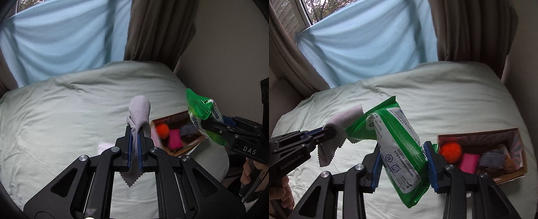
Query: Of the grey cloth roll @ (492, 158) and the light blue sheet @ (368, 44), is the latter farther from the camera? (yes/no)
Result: Yes
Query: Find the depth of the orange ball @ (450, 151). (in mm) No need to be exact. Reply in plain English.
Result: Roughly 306 millimetres.
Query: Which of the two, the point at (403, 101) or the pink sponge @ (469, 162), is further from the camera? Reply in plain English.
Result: Probably the point at (403, 101).
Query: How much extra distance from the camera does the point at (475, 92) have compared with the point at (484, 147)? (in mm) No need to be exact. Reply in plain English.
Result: Approximately 154 millimetres.
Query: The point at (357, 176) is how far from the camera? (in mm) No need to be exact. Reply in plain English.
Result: 65 millimetres.
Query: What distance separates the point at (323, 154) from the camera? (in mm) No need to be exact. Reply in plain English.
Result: Depth: 148 millimetres.
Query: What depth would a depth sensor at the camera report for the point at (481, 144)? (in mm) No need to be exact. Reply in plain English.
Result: Maybe 332 millimetres.
